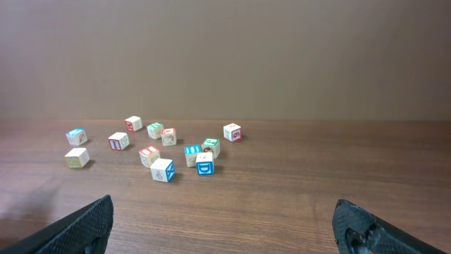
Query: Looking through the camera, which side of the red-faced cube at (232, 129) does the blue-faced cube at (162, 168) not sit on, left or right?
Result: right
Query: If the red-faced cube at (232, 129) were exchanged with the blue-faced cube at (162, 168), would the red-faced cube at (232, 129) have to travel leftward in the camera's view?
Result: yes
